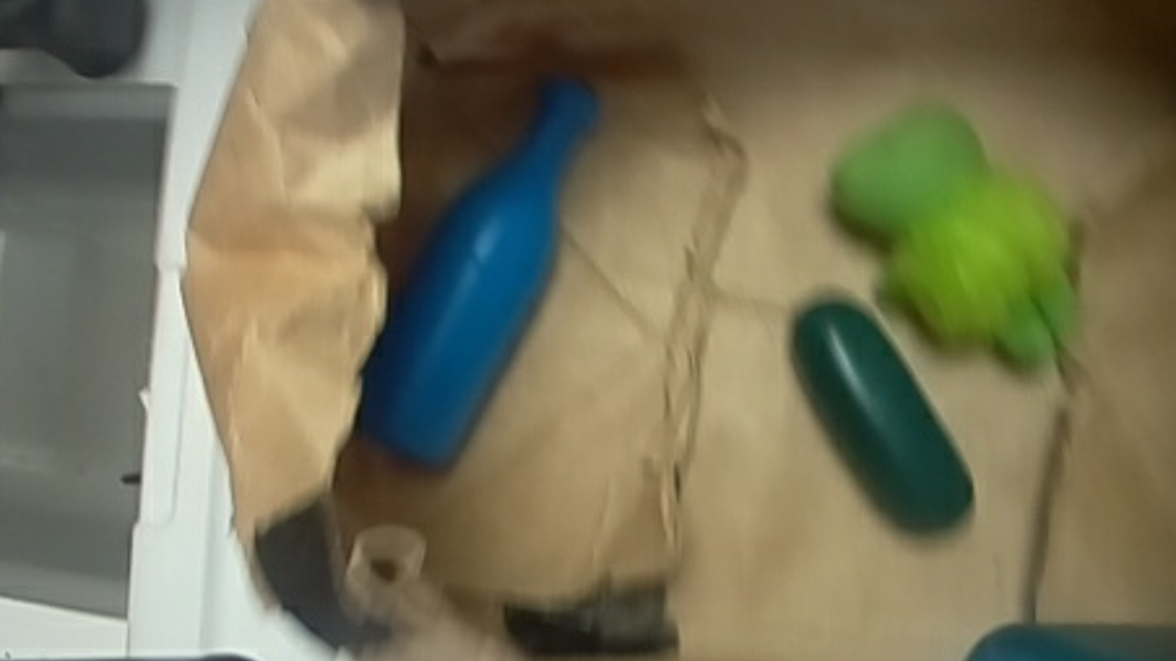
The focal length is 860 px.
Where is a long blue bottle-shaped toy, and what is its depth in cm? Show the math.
Location: (461, 313)
Endpoints: (389, 450), (580, 83)
Size in pixels = √((580 − 389)² + (450 − 83)²) = 414 px
True size ≈ 11.2 cm
Distance from the camera = focal length × true size / size in pixels = 860 × 11.2 / 414 = 23.3 cm
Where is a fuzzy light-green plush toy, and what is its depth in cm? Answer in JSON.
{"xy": [976, 240], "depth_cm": 20.5}
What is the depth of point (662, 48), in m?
0.24
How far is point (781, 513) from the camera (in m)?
0.24
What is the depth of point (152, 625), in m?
0.27
